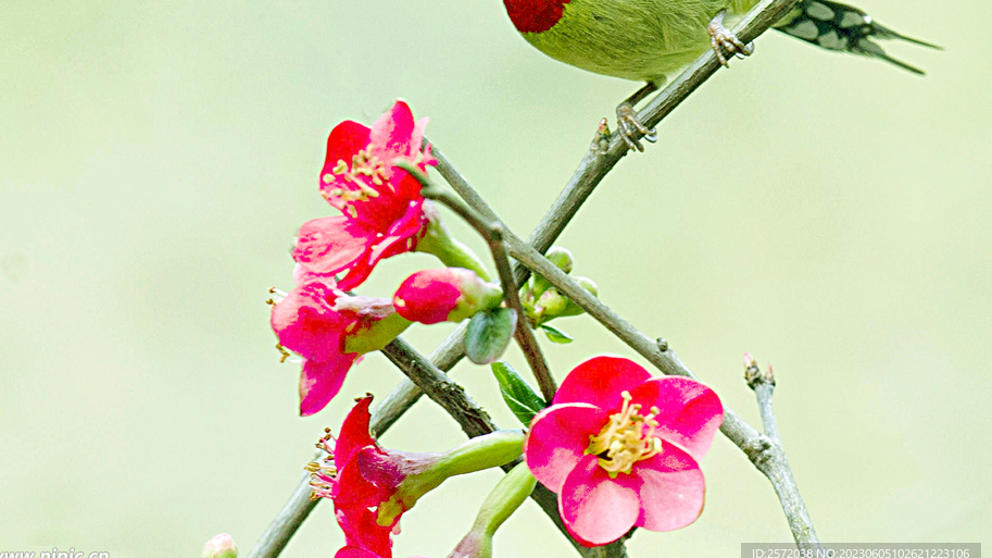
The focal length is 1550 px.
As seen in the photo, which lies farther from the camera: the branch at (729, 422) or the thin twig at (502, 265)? the branch
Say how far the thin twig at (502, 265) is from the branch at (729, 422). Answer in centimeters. 6.8 cm
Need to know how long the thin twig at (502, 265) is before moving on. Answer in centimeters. 4.4 cm
